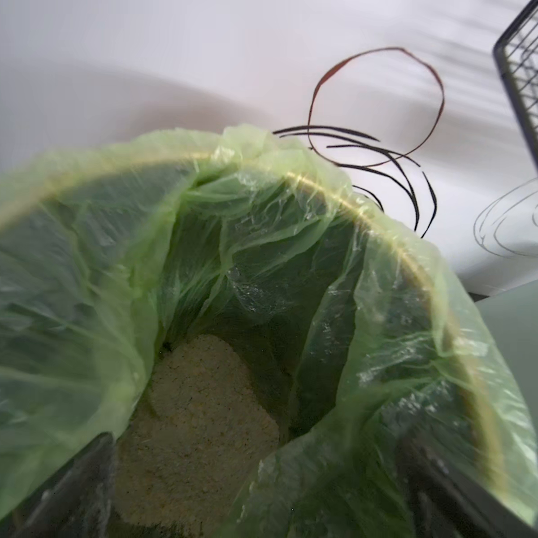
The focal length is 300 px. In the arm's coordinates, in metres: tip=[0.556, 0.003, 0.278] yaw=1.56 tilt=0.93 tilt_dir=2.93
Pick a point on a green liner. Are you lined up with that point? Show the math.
Green liner: at (15, 279)
Spot straight below the gripper: (196, 430)
Gap right in the image ≈ -0.087 m
Gap up in the image ≈ 0.050 m
Image right, in the arm's axes = (cos(yaw), sin(yaw)) = (cos(1.56), sin(1.56)) = (0.011, 1.000)
Image up, in the arm's axes = (-sin(yaw), cos(yaw)) = (-1.000, 0.011)
Move = gap right × image right + gap up × image up = -0.087 × (0.011, 1.000) + 0.050 × (-1.000, 0.011) = (-0.051, -0.086) m
Target = tip + move = (0.556, 0.003) + (-0.051, -0.086) = (0.505, -0.083) m
Length of the move = √((-0.051)² + (-0.086)²) = 0.100 m
Lined up (within 0.02 m)? 0.100 ≥ 0.02, so no
